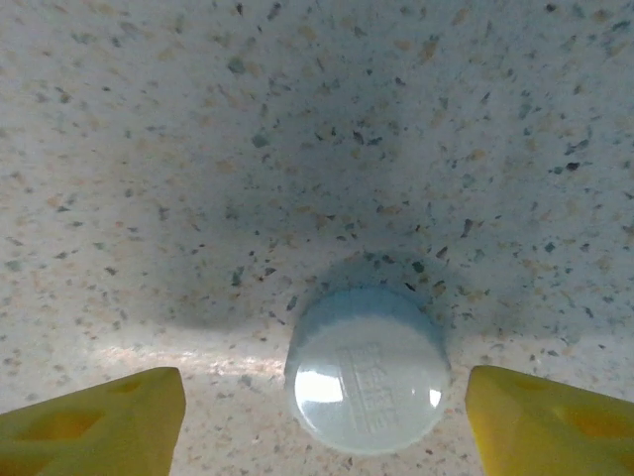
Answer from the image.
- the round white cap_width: 39 mm.
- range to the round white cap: 93 mm.
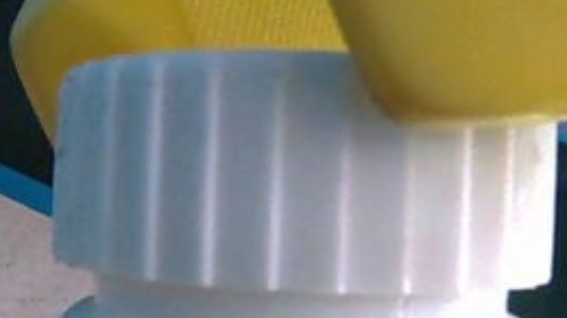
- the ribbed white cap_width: 15 mm.
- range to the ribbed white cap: 53 mm.
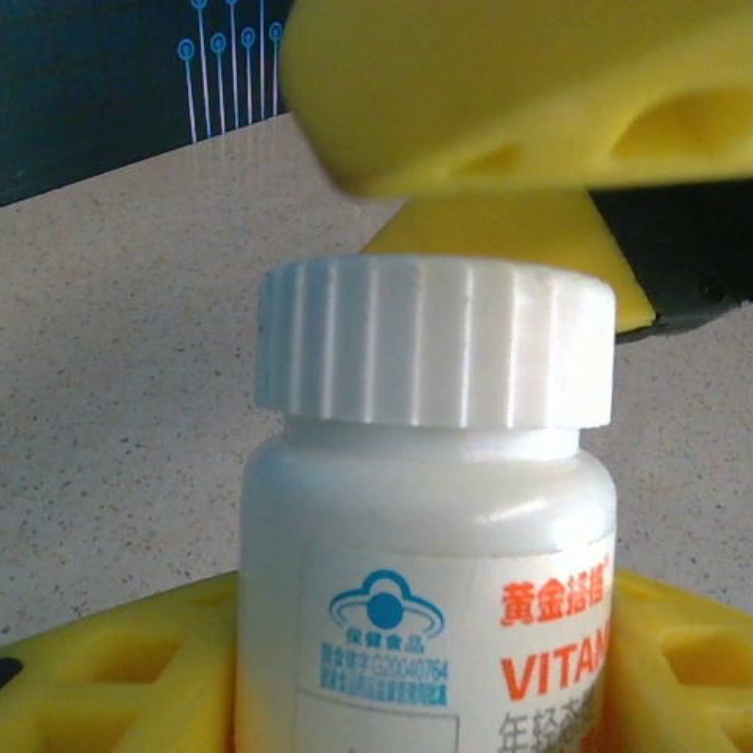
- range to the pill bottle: 51 mm.
